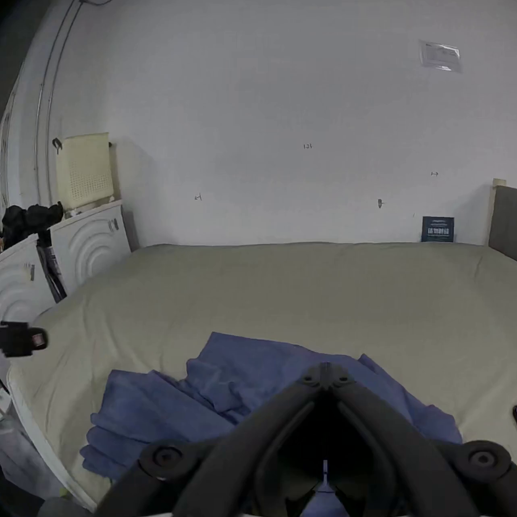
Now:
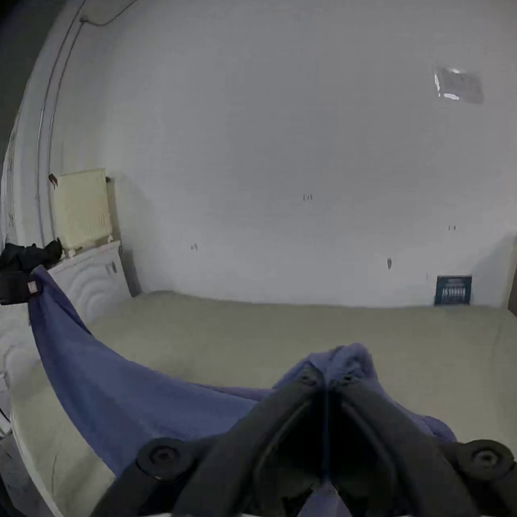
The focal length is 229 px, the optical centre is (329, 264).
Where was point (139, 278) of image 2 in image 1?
[139, 234]
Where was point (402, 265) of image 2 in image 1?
[390, 205]
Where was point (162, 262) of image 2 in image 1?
[164, 216]
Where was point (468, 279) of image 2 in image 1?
[450, 220]
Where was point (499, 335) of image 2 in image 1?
[480, 260]
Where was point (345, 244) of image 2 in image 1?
[339, 186]
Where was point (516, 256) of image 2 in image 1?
[493, 200]
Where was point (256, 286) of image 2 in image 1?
[257, 229]
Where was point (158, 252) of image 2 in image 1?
[160, 207]
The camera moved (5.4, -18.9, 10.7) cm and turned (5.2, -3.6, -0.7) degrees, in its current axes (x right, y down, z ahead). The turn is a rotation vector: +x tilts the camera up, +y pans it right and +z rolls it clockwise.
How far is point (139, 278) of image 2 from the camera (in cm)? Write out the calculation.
In image 1: (139, 234)
Lens distortion: too large to triangulate
Depth ≈ 121.5 cm
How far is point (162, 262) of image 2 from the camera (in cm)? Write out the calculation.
In image 1: (164, 216)
Lens distortion: too large to triangulate
Depth ≈ 113.5 cm
